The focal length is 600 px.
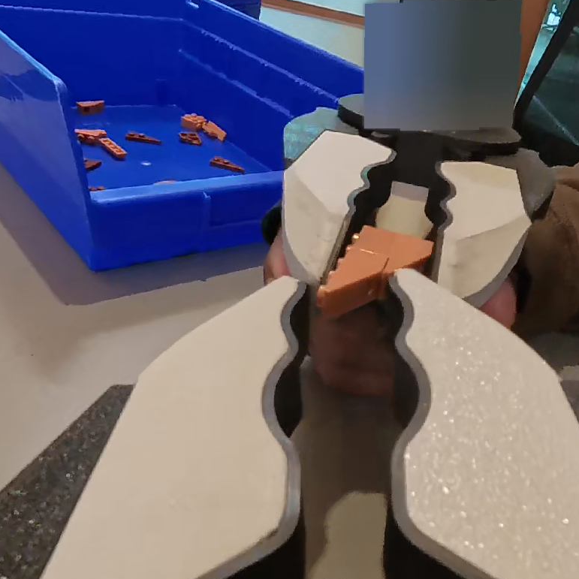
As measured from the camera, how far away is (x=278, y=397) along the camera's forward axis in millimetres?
95

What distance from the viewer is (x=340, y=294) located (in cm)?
13.5

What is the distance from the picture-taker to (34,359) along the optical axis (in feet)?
0.92

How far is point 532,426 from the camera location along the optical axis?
82 mm

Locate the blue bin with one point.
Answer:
[1, 105]
